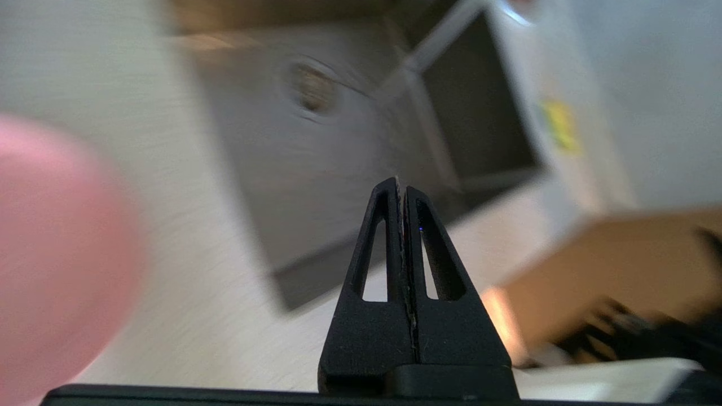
pixel (536, 158) distance from pixel (78, 272) (centimeters): 64.8
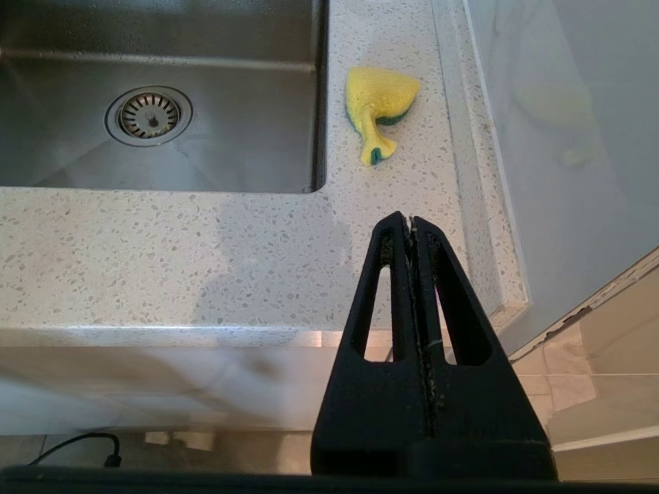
pixel (336, 179) distance from pixel (204, 221) (centimeters): 9.7
